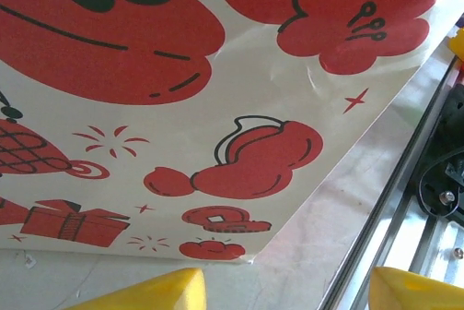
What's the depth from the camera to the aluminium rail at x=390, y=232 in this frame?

310mm.

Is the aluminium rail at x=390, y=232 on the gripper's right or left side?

Right.

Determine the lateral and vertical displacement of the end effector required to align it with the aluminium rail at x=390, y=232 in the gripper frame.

92mm to the right and 127mm down.

